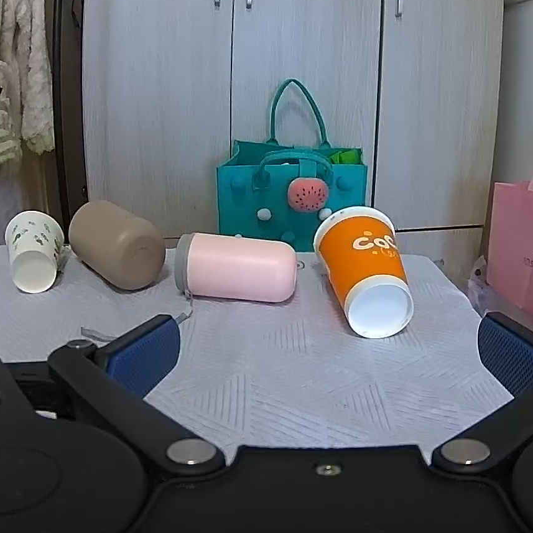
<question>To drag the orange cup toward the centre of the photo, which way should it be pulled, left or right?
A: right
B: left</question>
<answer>B</answer>
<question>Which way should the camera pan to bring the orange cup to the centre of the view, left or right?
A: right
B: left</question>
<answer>A</answer>
